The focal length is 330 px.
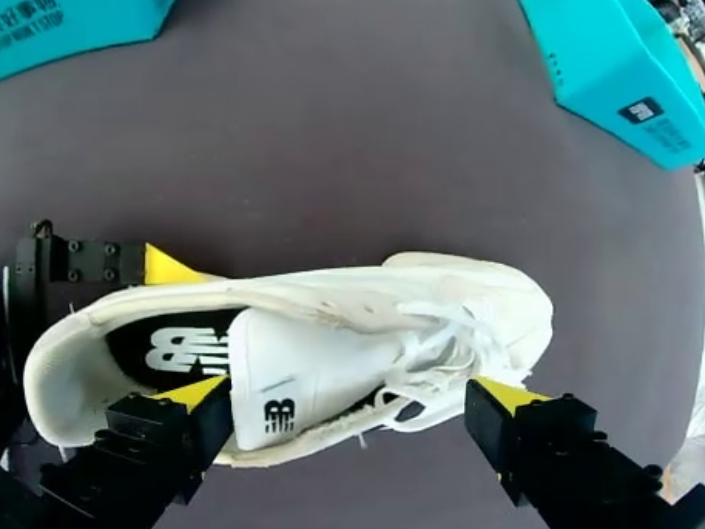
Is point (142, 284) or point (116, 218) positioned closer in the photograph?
point (142, 284)

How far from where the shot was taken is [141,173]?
7.16 inches

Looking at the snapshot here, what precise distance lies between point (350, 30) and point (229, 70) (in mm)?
110

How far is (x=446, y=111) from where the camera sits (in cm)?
24.1

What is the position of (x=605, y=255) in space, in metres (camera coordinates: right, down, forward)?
(0.284, -0.010, 0.284)

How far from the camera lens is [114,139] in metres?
0.177

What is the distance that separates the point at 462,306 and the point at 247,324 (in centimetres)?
9.8

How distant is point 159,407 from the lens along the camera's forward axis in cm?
7.2

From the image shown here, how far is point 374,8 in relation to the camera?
236 millimetres

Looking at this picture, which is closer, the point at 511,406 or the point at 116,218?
the point at 511,406

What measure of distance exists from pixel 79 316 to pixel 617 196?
496mm

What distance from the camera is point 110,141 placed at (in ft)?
0.577

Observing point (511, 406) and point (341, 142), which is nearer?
point (511, 406)

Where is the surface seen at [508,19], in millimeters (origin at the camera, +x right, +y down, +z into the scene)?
(193, -304, 282)

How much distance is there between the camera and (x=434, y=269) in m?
0.167

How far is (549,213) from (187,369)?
12.27 inches

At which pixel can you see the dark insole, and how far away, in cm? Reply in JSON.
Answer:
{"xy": [168, 347], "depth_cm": 14.3}

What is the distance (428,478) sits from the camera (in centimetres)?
21.5
